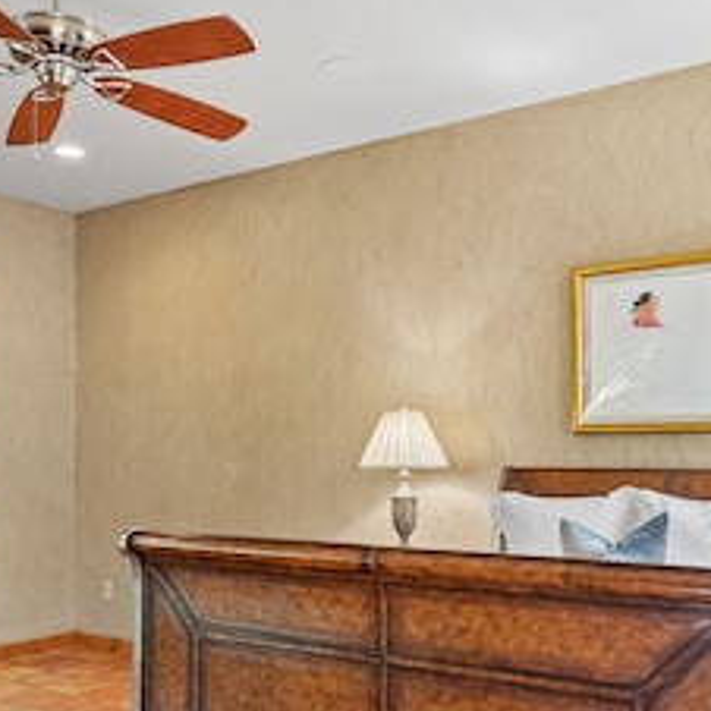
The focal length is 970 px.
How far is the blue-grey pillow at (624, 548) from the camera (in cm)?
326.6
